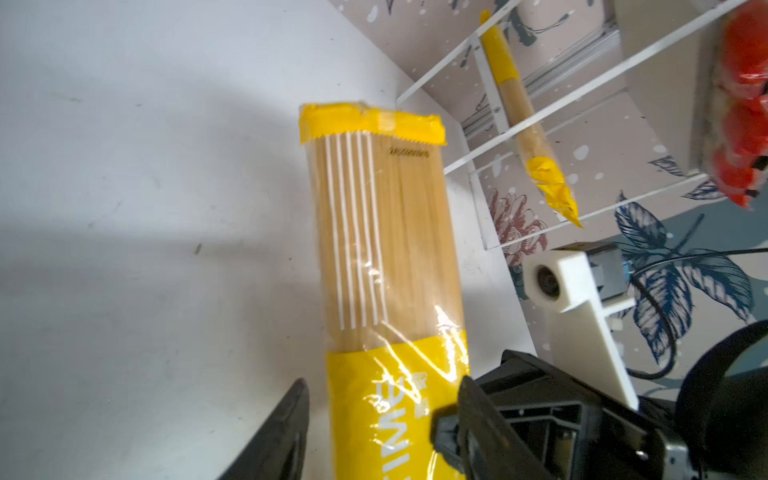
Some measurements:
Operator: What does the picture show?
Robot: A black robotic gripper is at a yellow and tan packet above a plain white surface, with a white rack holding more items nearby.
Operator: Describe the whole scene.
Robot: A yellow and tan packet with white stripes is near the black fingers of a gripper, over a pale surface. At the upper right, a white wire rack holds another yellow and tan packet and some red items. Behind it is a wall or covering patterned with large leaves and plants, and a white device with a black cable is at the right.
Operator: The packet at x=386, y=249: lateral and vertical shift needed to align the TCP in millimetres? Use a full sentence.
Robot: The end effector points straight at the packet at x=386, y=249 after shifting 3 millimetres right and 24 millimetres up.
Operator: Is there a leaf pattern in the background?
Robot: Yes, with dark blue leaves.
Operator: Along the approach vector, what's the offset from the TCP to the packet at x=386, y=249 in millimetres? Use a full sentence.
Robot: The remaining forward travel before the fingers are even with the packet at x=386, y=249 is 50 millimetres.
